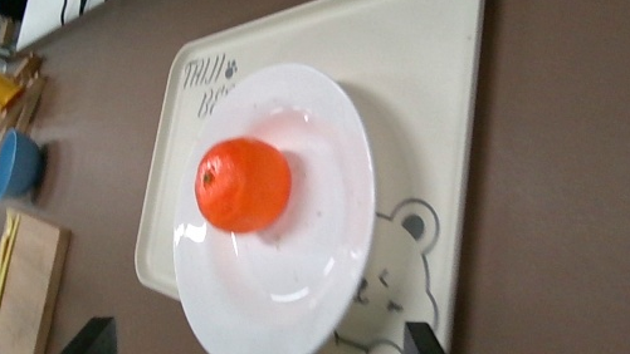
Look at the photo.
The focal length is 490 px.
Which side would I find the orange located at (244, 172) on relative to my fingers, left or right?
left

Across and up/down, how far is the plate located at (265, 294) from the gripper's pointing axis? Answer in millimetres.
left by 10, down by 70

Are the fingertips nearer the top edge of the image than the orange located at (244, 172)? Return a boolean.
false

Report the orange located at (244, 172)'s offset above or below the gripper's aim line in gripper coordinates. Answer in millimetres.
up by 26

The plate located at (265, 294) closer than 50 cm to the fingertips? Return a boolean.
true

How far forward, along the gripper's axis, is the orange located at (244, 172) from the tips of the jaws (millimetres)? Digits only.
184

